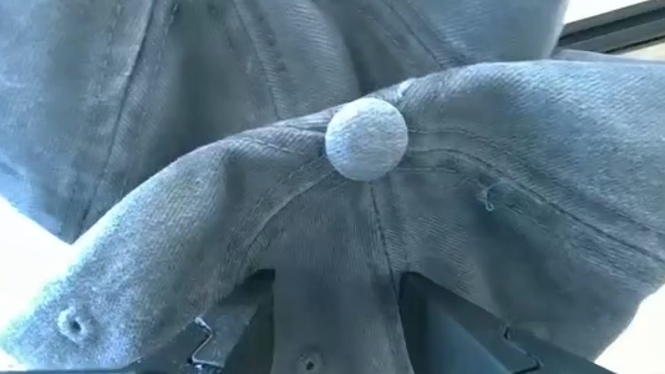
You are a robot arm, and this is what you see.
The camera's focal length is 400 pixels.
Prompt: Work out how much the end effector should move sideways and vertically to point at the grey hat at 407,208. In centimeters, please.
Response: Slide 1.4 centimetres to the right and 2.5 centimetres up.

